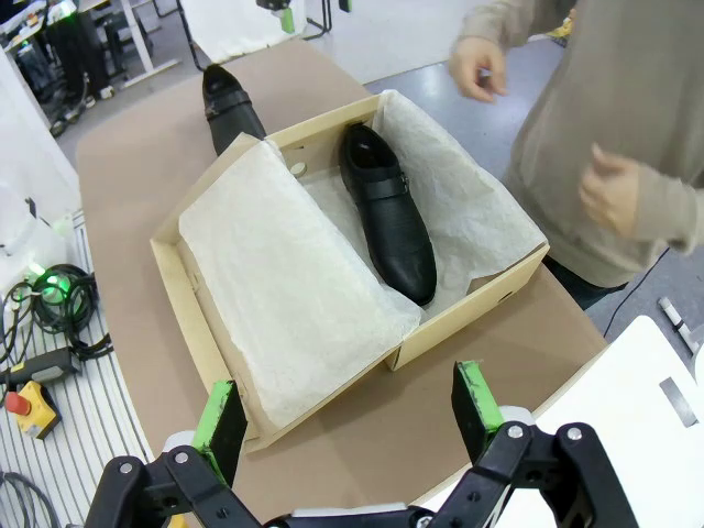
[request] Need depth of point 607,78 from the camera. Report lengths in cm.
[reply] around 36.2 cm
[request] Which of the two, point 409,176 or point 448,371, is further from the camera?
[reply] point 409,176
[request] Point 560,186 from point 638,449, distance (cm)?
[reply] around 36.4 cm
